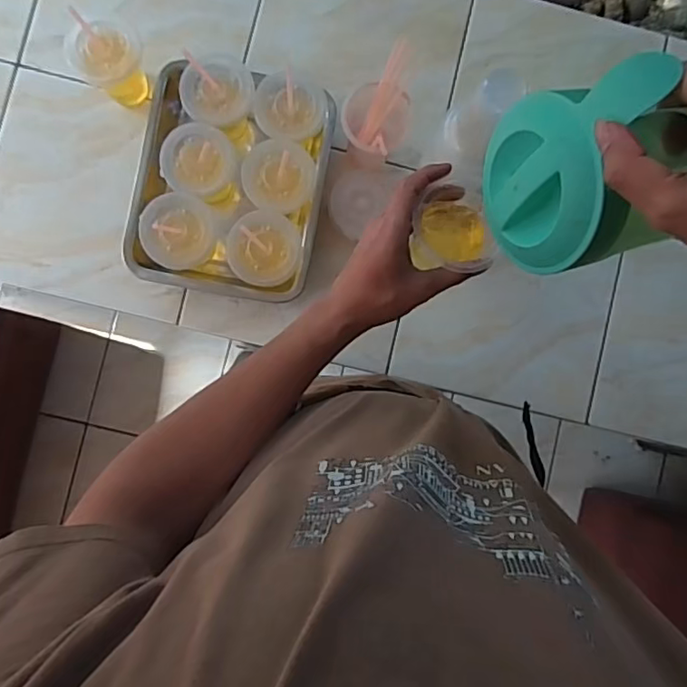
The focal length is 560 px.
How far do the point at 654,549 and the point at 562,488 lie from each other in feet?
0.94

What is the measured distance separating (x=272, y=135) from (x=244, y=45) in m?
0.20

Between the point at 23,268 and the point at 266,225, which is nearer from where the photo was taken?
the point at 266,225

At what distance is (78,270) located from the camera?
2.535 ft

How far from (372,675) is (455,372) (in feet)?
2.06

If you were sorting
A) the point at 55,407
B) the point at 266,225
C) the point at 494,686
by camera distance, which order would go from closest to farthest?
the point at 494,686 → the point at 266,225 → the point at 55,407

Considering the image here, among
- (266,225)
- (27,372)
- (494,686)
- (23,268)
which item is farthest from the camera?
(27,372)

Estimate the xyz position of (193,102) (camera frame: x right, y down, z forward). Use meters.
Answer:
(-0.188, -0.302, 0.706)

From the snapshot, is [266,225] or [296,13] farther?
[296,13]

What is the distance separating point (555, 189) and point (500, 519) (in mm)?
212

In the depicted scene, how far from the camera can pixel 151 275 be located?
741mm

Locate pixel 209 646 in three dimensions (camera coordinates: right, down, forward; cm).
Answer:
(-5.2, 11.8, 21.9)

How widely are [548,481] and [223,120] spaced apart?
48.35 inches

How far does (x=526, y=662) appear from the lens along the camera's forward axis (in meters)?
0.23

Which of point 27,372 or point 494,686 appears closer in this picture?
point 494,686

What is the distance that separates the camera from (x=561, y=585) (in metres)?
0.29

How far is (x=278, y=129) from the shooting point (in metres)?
0.71

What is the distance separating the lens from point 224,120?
2.298 ft

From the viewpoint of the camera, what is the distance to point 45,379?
139.8 cm

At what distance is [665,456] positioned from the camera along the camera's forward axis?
147.9 cm

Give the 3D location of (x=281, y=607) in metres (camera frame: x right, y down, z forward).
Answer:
(-0.026, 0.110, 0.235)

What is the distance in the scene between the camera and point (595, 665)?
0.24 m

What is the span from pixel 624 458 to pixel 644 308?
809mm
